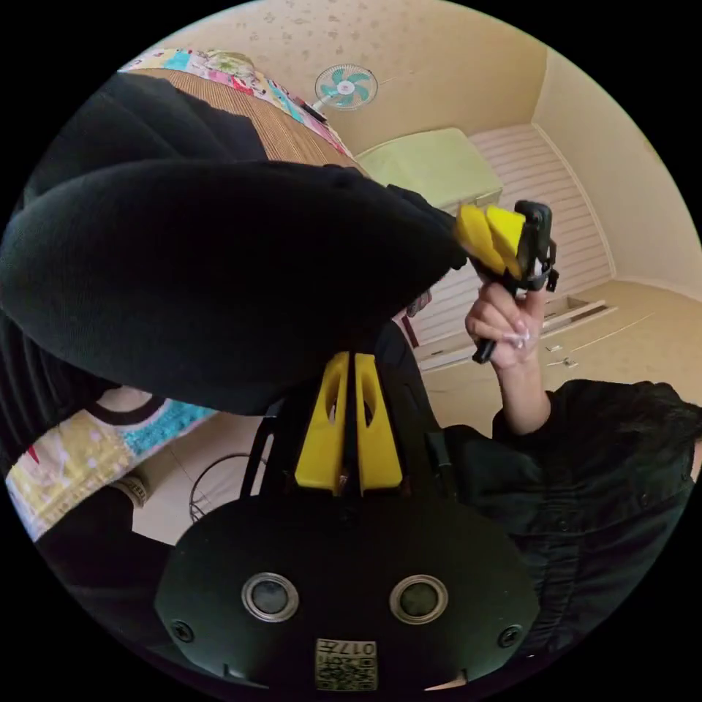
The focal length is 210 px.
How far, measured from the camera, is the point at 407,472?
0.206ft

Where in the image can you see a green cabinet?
(431, 164)

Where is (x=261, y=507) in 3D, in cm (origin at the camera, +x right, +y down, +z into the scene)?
(-2.7, 4.3, 4.6)

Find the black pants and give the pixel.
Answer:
(219, 278)

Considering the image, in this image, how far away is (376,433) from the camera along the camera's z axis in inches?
2.97

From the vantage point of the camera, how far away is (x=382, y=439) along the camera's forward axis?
7.4 cm

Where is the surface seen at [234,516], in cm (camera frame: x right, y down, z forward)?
(-3.4, 4.5, 4.2)

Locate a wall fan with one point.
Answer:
(347, 85)

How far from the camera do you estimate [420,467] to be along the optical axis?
0.210 feet

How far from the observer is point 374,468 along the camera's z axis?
0.212 ft

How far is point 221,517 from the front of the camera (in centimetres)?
4.1

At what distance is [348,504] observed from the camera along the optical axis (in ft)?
0.161

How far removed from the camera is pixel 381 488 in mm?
60
